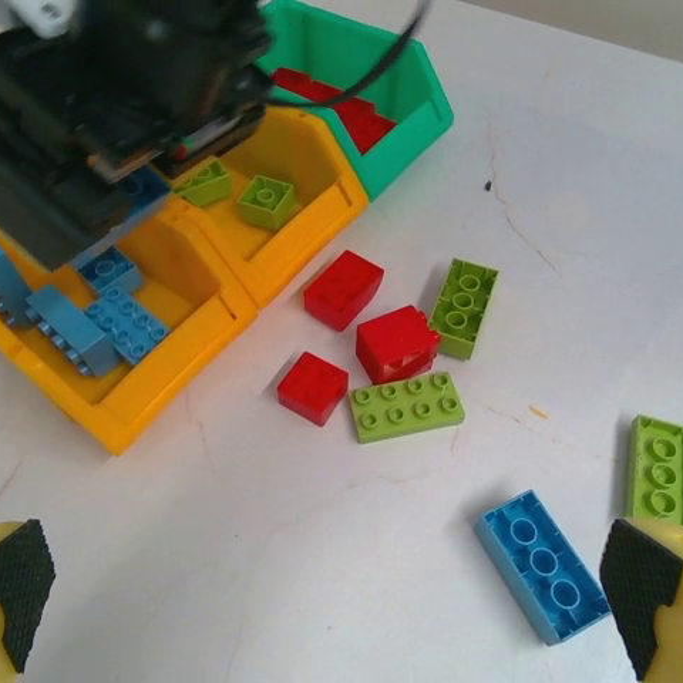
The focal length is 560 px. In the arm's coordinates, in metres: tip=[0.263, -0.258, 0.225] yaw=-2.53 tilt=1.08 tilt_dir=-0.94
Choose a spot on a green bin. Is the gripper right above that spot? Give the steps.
Green bin: at (419, 134)
Going straight down, the gripper lands at: (337, 677)
Error right in the picture: about 0.074 m
Error up in the picture: about 0.356 m
Picture right, in the arm's axes = (cos(yaw), sin(yaw)) = (cos(-2.53), sin(-2.53)) = (-0.819, -0.574)
Picture up, in the arm's axes = (-sin(yaw), cos(yaw)) = (0.574, -0.819)
Move = error right * picture right + error up * picture up = 0.074 * (-0.819, -0.574) + 0.356 * (0.574, -0.819) = (0.144, -0.334) m
Target = tip + move = (0.263, -0.258) + (0.144, -0.334) = (0.407, -0.592) m
Distance to move = sqrt(0.144^2 + (-0.334)^2) = 0.364 m
Lined up (within 0.02 m)? 0.364 >= 0.02, so no
